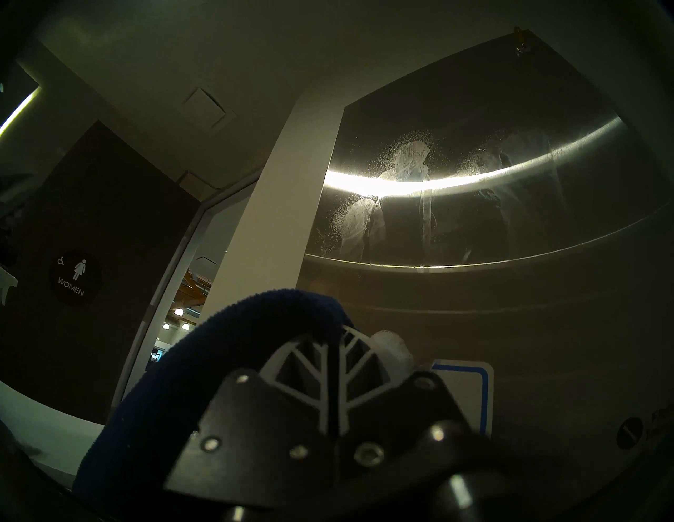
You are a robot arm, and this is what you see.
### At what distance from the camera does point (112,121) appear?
Measured from the camera, point (112,121) is 149.5cm away.

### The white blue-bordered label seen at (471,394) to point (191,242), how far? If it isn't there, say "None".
The segment joining the white blue-bordered label seen at (471,394) and point (191,242) has a length of 203.7cm.

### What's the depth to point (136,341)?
The camera sees point (136,341) at a depth of 138.2cm.

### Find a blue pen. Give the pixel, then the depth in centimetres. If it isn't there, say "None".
None

